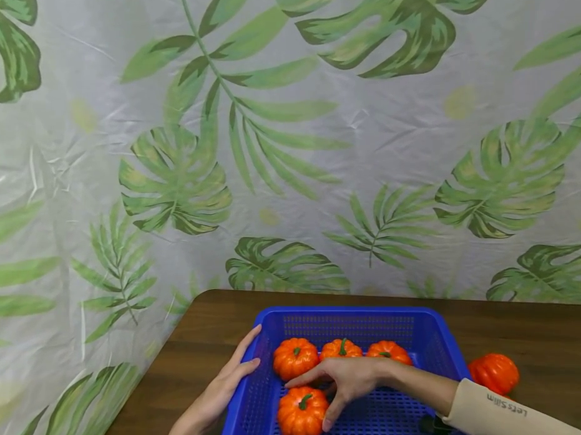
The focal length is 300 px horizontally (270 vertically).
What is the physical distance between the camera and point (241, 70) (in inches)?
19.54

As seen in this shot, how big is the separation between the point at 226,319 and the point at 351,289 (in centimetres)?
30.4

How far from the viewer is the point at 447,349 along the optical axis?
0.47m

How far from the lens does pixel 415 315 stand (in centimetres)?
55.6

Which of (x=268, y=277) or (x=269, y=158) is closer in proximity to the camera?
(x=269, y=158)

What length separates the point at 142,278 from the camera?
595mm

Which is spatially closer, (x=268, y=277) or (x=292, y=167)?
(x=292, y=167)

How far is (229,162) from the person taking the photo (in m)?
0.60

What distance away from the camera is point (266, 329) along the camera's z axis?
22.28 inches

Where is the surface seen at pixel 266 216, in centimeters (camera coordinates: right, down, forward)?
(-4.8, -0.3, 63.8)

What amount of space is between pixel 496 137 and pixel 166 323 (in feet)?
2.52

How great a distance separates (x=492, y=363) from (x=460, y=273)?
0.22 meters

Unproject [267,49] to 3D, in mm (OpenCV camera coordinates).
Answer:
(-34, -286, 468)

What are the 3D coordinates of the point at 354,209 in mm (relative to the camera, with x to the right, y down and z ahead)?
(127, -18, 586)

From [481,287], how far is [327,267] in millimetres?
361

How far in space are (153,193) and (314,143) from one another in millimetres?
339

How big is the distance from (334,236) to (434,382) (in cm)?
33.7

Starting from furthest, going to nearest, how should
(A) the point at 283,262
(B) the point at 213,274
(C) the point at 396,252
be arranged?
1. (B) the point at 213,274
2. (A) the point at 283,262
3. (C) the point at 396,252

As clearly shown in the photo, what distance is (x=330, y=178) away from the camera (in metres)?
0.56

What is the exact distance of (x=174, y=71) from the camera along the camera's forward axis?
49.4cm

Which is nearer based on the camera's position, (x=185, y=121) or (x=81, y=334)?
(x=81, y=334)

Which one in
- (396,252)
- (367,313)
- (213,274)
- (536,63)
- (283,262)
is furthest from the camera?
(213,274)

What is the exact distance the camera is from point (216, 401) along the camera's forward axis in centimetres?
43.1
